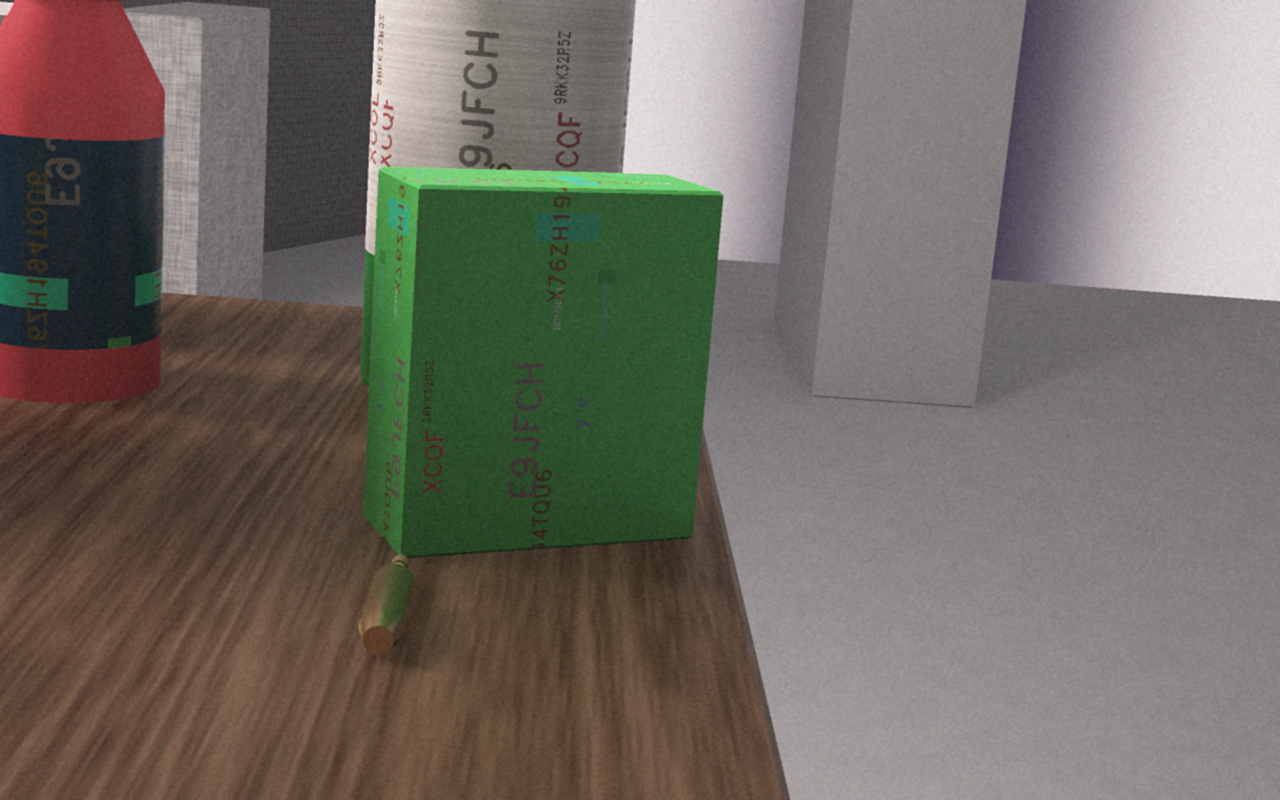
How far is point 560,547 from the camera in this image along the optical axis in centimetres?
40.2

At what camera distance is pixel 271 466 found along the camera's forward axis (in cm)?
44.6

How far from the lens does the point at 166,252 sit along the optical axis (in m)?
3.130

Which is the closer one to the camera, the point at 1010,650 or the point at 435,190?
the point at 435,190

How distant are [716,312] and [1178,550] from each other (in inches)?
66.36

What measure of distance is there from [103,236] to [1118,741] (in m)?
1.612

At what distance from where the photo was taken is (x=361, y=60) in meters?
4.646

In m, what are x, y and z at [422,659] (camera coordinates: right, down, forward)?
(-0.041, 0.048, 0.333)

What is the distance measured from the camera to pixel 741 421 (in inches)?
122.91

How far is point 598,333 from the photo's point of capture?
39.2 cm

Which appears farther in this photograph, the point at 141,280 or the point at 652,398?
the point at 141,280

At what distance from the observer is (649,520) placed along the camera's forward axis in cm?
40.9

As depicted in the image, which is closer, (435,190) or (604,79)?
(435,190)

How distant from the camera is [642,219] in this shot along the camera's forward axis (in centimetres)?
39.0

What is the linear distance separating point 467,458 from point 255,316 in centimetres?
25.6

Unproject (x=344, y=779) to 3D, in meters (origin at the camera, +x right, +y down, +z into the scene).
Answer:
(-0.047, 0.060, 0.283)
